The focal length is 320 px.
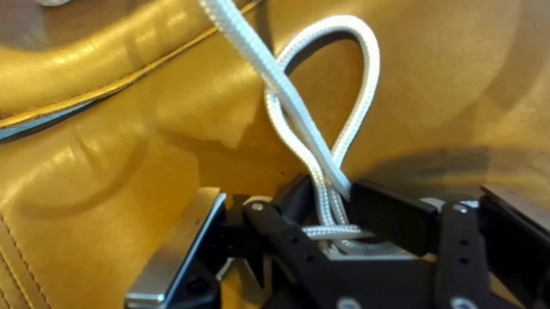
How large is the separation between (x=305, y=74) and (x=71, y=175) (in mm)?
137

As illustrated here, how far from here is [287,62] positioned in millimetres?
159

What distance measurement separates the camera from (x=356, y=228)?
5.74 inches

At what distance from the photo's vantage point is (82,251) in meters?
0.168

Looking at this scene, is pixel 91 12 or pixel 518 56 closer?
pixel 518 56

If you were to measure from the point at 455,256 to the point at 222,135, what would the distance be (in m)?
0.119

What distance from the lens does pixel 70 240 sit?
167 millimetres

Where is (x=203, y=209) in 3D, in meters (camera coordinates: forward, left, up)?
(0.117, 0.026, -0.020)

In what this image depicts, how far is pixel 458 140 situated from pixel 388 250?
6.3cm

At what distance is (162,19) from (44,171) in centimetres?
10.3

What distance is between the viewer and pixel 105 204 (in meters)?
0.173

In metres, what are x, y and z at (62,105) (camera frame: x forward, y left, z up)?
(0.174, 0.117, 0.027)

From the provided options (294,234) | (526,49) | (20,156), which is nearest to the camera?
(294,234)

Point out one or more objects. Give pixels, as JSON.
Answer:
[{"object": "cord", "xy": [373, 65]}]

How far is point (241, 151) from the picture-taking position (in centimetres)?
16.6

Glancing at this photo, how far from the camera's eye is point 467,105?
0.150 metres

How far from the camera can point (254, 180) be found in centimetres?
16.5

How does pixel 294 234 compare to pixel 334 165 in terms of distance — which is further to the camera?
pixel 334 165
